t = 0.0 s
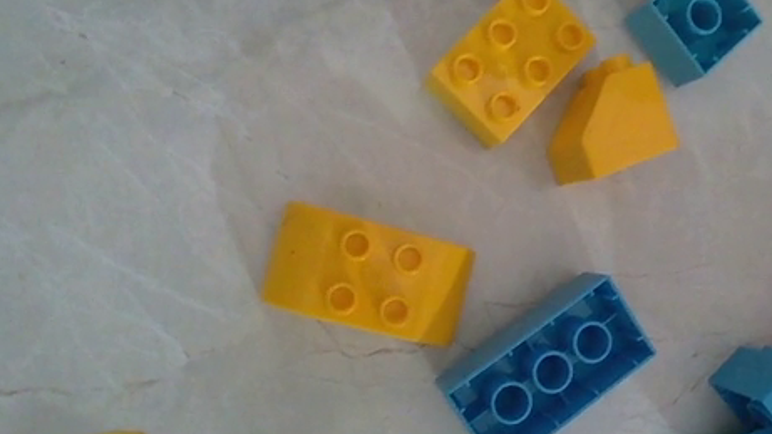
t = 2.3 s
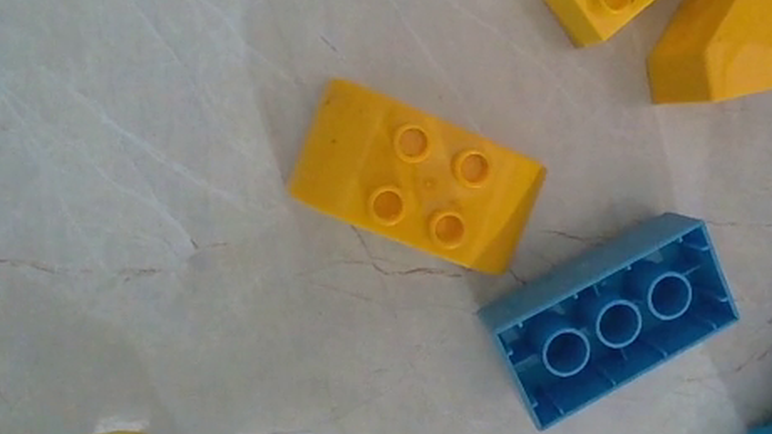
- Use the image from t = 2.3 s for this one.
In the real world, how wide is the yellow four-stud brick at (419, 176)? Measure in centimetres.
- Best guess: 3 cm.
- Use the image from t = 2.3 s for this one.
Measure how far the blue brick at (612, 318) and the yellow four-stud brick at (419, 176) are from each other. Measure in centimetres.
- I get 7 cm.
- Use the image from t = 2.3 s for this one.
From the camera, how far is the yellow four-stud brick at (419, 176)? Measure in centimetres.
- I'd say 16 cm.
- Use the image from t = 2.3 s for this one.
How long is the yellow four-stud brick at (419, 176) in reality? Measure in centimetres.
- I'd guess 6 cm.
